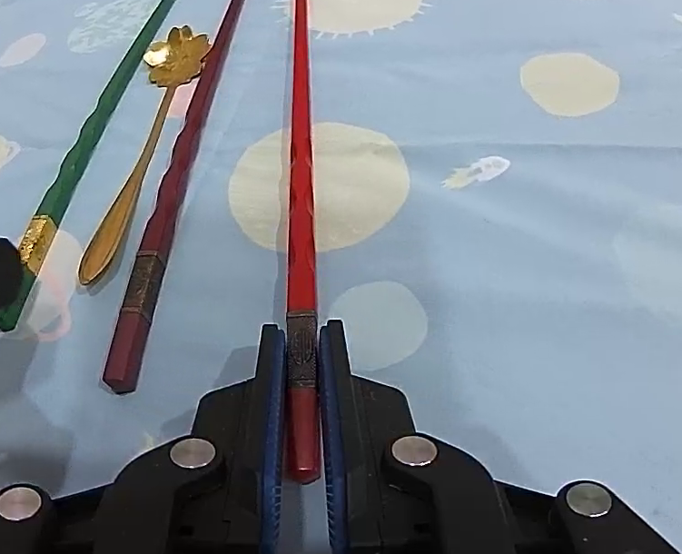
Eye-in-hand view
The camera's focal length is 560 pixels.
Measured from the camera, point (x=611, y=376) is 12 cm away.
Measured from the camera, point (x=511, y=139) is 16 cm away.
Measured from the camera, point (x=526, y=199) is 15 cm away.
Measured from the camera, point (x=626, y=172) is 15 cm away.
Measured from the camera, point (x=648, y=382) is 12 cm away.
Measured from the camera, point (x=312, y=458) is 12 cm away.
